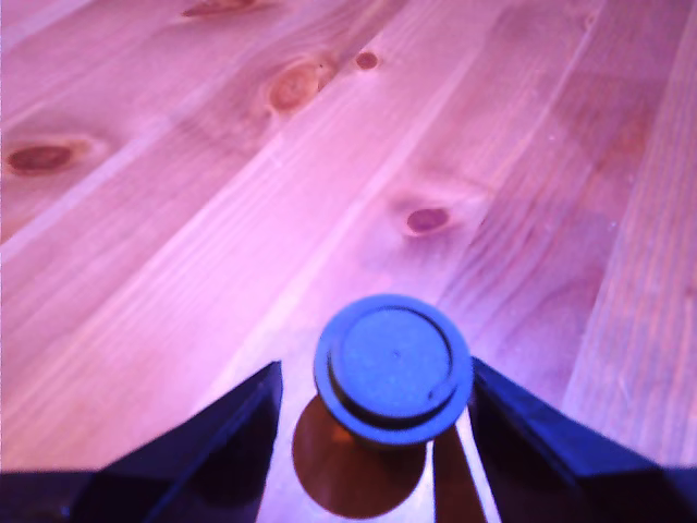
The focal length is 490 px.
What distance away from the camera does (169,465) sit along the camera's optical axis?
0.083 m

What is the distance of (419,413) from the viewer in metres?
0.101

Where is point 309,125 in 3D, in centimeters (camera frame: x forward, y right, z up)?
(21.3, -1.6, 5.9)

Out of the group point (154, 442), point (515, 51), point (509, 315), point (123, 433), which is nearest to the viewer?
point (154, 442)

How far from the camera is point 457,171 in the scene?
0.202 m

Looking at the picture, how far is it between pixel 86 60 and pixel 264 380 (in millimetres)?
194

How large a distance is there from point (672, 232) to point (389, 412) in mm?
152

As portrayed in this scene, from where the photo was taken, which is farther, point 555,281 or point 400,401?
point 555,281

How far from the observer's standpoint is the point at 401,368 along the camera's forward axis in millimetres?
108

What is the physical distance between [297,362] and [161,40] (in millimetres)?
182

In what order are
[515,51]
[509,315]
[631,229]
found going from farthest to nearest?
[515,51], [631,229], [509,315]

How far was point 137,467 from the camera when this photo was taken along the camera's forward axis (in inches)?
3.23

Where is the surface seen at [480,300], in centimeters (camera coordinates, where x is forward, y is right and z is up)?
(16.8, 4.5, -1.3)

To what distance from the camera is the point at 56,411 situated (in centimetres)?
13.9

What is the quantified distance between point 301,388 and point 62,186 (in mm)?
120

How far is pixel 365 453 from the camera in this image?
13.7 cm

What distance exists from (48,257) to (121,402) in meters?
0.061

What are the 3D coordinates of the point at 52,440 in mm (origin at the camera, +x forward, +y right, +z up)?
(135, -80, -49)

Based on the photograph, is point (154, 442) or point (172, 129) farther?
point (172, 129)

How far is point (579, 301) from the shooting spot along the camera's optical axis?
6.69 inches

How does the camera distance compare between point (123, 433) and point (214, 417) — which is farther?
point (123, 433)

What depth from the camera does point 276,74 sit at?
232 millimetres

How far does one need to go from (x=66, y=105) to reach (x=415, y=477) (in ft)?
0.662
